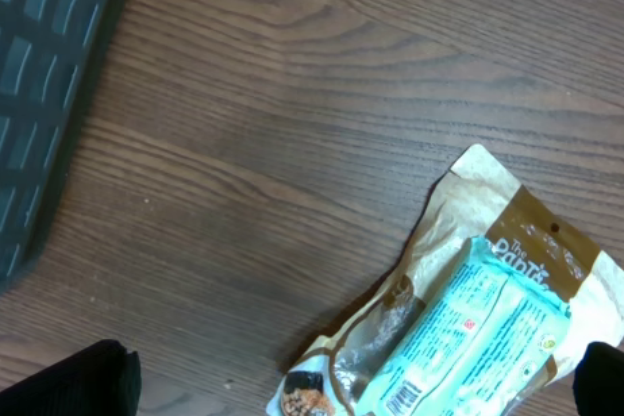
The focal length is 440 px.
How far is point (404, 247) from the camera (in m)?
0.302
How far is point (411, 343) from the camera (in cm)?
25.8
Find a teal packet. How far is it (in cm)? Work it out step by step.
Pixel: (482, 339)
Opposite edges: (411, 330), (512, 400)
Span in pixels = √((512 - 411)² + (400 - 330)²) = 123 px
Real span ≈ 6.9 cm
Depth = focal length × real span / span in pixels = 440 × 6.9 / 123 = 24.7 cm
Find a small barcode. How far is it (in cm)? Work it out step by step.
Pixel: (404, 399)
Opposite edges: (393, 414), (413, 385)
Span in pixels = √((413 - 393)² + (414 - 385)²) = 35 px
Real span ≈ 2.1 cm
Depth = focal length × real span / span in pixels = 440 × 2.1 / 35 = 26.4 cm
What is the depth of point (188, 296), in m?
0.303
